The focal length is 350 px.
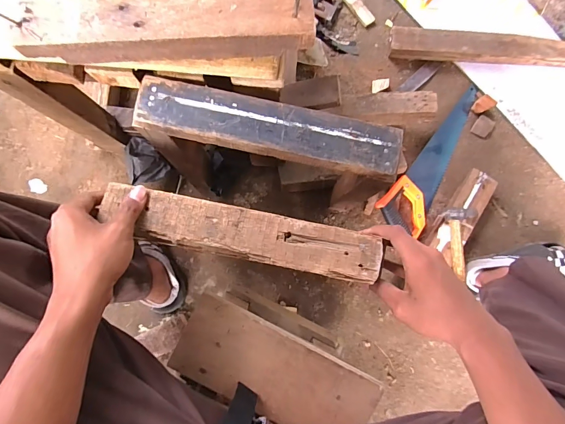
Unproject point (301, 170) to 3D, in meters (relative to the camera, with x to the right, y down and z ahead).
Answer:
(0.041, -0.087, 0.734)

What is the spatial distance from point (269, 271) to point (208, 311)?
31.1cm

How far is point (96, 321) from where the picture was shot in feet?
1.056

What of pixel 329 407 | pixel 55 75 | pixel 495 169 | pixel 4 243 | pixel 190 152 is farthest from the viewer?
pixel 495 169

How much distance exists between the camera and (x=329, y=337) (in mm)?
693

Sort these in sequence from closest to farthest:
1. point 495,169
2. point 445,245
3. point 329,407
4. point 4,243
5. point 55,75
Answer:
point 4,243 < point 55,75 < point 329,407 < point 445,245 < point 495,169

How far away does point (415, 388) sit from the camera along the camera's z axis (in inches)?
30.29

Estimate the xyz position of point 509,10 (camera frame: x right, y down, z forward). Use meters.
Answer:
(0.565, -0.501, 0.848)

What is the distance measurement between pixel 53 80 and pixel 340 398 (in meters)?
0.546

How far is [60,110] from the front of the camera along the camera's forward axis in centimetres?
55.4

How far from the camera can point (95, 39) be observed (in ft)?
1.181

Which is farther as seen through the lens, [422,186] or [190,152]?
[422,186]

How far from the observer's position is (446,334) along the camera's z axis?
13.56 inches

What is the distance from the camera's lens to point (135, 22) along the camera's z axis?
0.363 metres

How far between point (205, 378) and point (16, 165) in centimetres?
68.9

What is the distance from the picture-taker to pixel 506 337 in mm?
339

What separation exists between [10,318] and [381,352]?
685 millimetres

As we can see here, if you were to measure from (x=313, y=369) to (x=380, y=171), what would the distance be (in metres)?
0.277

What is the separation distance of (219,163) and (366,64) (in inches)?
17.12

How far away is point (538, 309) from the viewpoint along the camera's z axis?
0.538 m

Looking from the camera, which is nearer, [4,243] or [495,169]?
[4,243]

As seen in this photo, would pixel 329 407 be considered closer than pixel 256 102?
No

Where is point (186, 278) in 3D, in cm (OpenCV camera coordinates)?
(-20.8, 14.5, 76.8)
